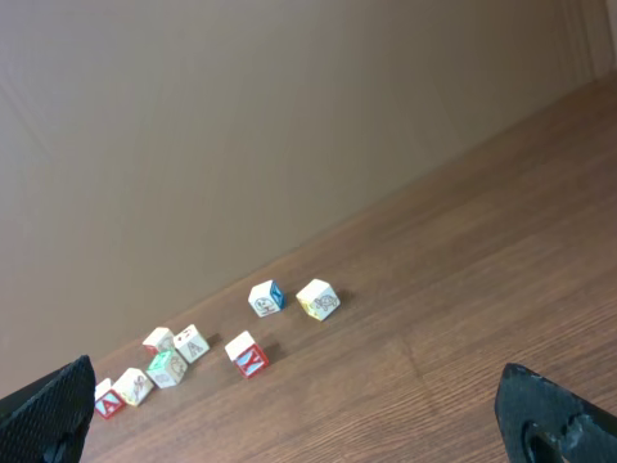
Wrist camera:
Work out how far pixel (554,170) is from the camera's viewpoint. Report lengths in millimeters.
481 millimeters
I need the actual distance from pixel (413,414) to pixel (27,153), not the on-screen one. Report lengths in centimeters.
56.2 centimeters
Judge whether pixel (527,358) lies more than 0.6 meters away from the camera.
no
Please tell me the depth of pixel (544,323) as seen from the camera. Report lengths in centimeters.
31.5 centimeters
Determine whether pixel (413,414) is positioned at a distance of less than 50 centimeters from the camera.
yes
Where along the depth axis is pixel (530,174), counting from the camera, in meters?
0.499 meters
